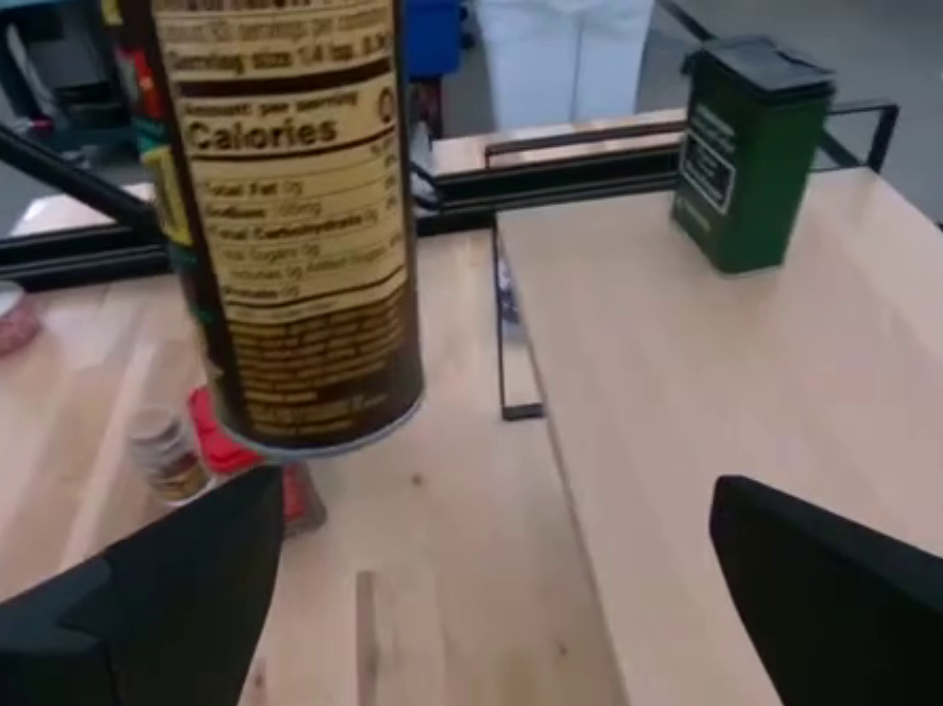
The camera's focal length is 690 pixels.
- the black square tin seen at (x=752, y=148) forward offset from the fingertips along the gripper's axis: 180 mm.
- the black square tin seen at (x=752, y=148) L/R of the jaws: Right.
